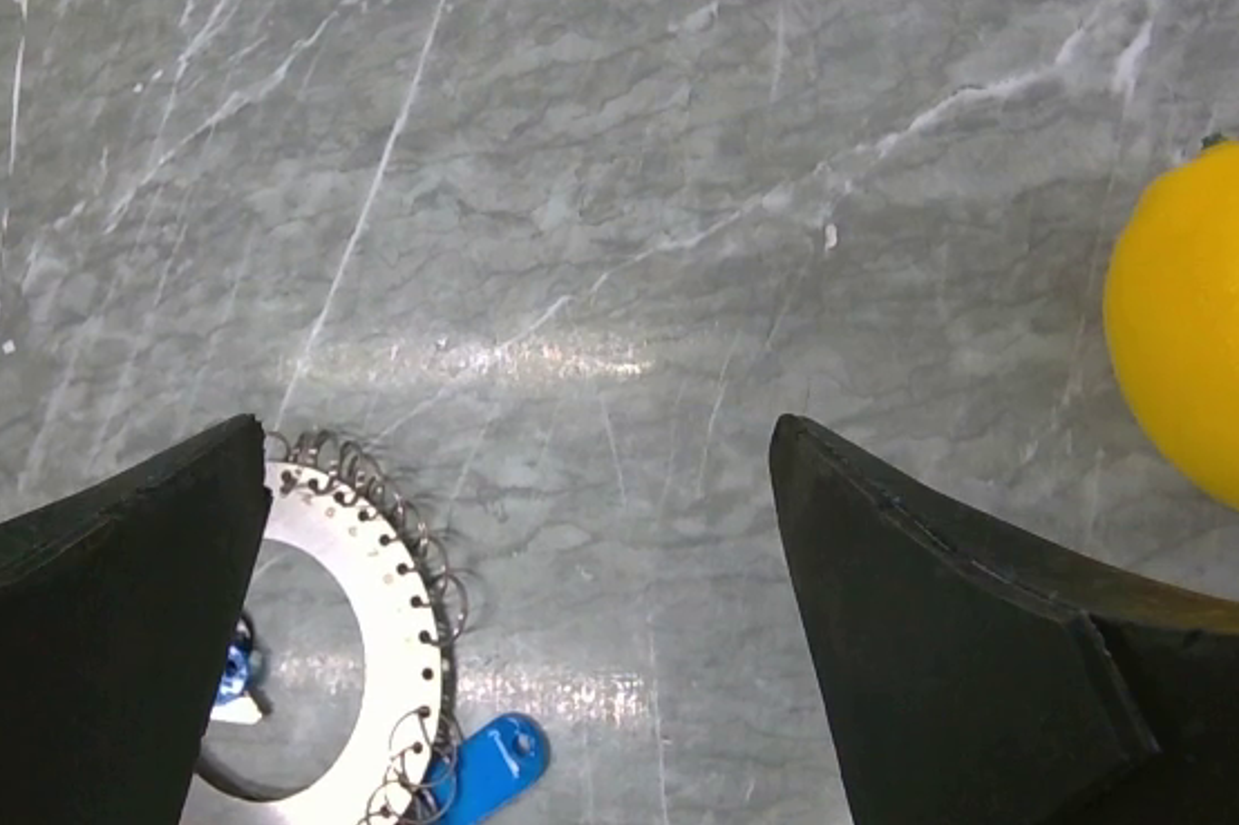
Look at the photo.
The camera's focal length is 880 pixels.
Suppose the lemon leans over sideways onto the blue key seen at x=502, y=759. Which side of the lemon should be propped, left or right, camera's view?
Answer: Left
Of the two ends of the x-interval covering the blue key seen at x=502, y=759 and the lemon, which, left or right, is set by the lemon?
Answer: Right
If you slide a card upward over the picture from the bottom, which of the blue key seen at x=502, y=759 or the lemon disappears sooner?
Answer: The blue key
